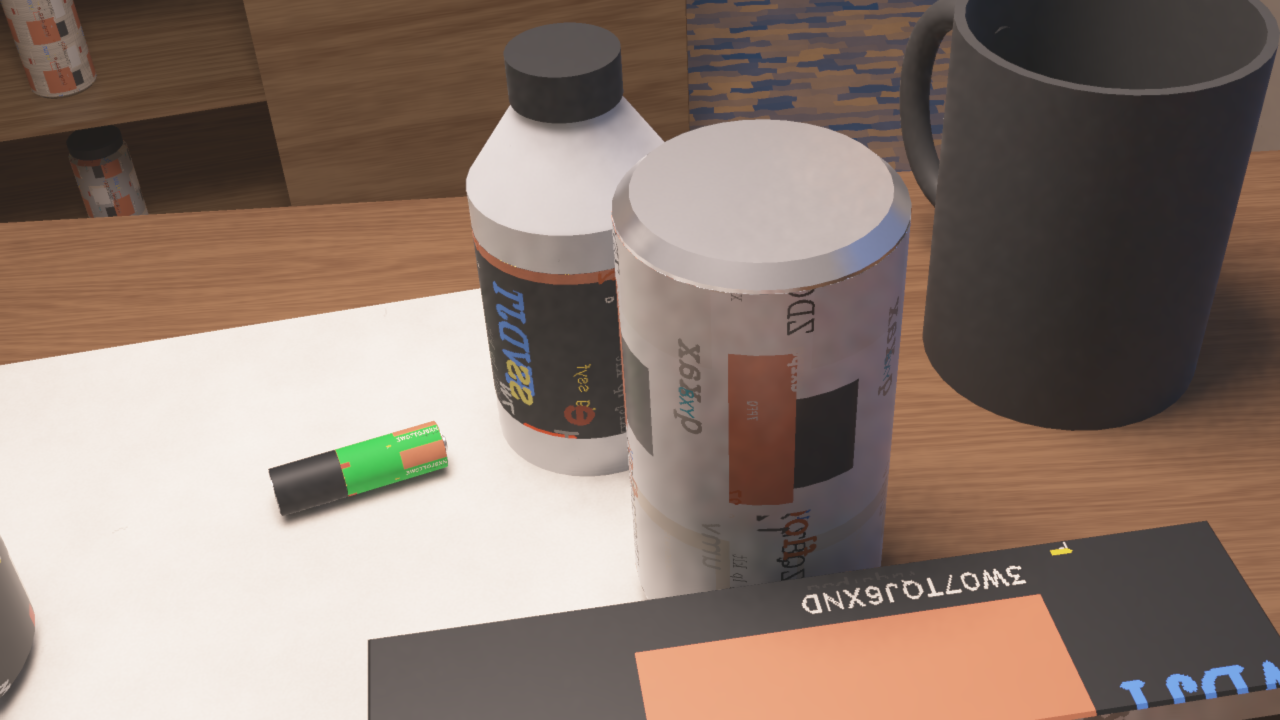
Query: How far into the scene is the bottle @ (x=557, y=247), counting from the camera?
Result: The estimated depth of the bottle @ (x=557, y=247) from the camera is 37.3 centimetres.
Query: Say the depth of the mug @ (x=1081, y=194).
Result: The camera sees the mug @ (x=1081, y=194) at a depth of 38.3 centimetres.
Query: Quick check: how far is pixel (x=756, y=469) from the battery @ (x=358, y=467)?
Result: The distance separating pixel (x=756, y=469) and the battery @ (x=358, y=467) is roughly 13.9 centimetres.
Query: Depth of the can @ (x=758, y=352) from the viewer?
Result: Looking through the camera, the can @ (x=758, y=352) is about 30.5 centimetres away.
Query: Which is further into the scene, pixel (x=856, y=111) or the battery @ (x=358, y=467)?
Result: Between pixel (x=856, y=111) and the battery @ (x=358, y=467), the one lying at greater depth is pixel (x=856, y=111).
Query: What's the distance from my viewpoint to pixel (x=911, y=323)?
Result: Pixel (x=911, y=323) appears at a camera distance of 47.7 centimetres.
